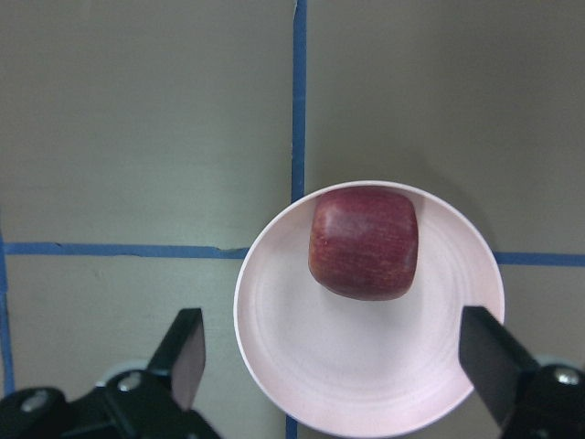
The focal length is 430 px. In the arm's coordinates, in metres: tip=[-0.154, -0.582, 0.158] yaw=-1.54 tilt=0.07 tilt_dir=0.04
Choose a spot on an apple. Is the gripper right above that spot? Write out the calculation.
Apple: at (364, 228)
Going straight down, the gripper lands at: (323, 259)
Error right in the picture ≈ 0.024 m
Error up in the picture ≈ 0.019 m
Picture right, in the arm's axes = (cos(yaw), sin(yaw)) = (cos(-1.54), sin(-1.54)) = (0.031, -1.000)
Picture up, in the arm's axes = (-sin(yaw), cos(yaw)) = (1.000, 0.031)
Move = error right × picture right + error up × picture up = 0.024 × (0.031, -1.000) + 0.019 × (1.000, 0.031) = (0.020, -0.023) m
Goal = tip + move = (-0.154, -0.582) + (0.020, -0.023) = (-0.134, -0.605) m
Length of the move = √(0.020² + (-0.023)²) = 0.030 m
Lined up (within 0.02 m)? 0.030 ≥ 0.02, so no
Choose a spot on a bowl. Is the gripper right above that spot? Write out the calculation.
Bowl: at (354, 368)
Going straight down, the gripper lands at: (323, 259)
Error right in the picture ≈ 0.026 m
Error up in the picture ≈ -0.108 m
Picture right, in the arm's axes = (cos(yaw), sin(yaw)) = (cos(-1.54), sin(-1.54)) = (0.031, -1.000)
Picture up, in the arm's axes = (-sin(yaw), cos(yaw)) = (1.000, 0.031)
Move = error right × picture right + error up × picture up = 0.026 × (0.031, -1.000) + (-0.108) × (1.000, 0.031) = (-0.107, -0.029) m
Goal = tip + move = (-0.154, -0.582) + (-0.107, -0.029) = (-0.261, -0.611) m
Length of the move = √((-0.107)² + (-0.029)²) = 0.111 m
Lined up (within 0.02 m)? 0.111 ≥ 0.02, so no
